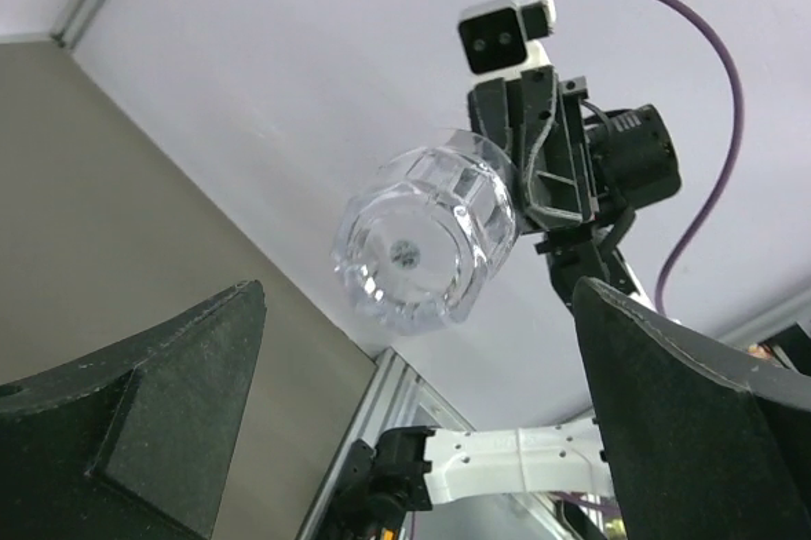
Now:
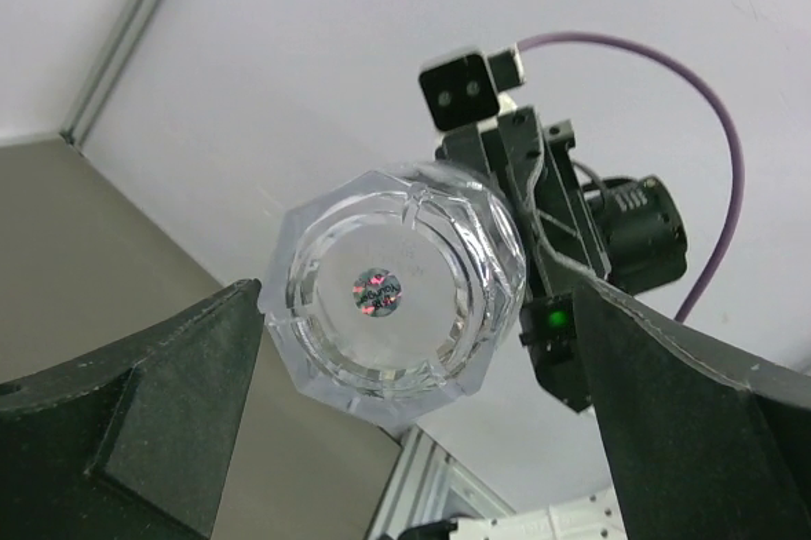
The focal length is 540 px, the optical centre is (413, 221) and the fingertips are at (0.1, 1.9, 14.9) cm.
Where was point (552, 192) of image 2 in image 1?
[558, 143]
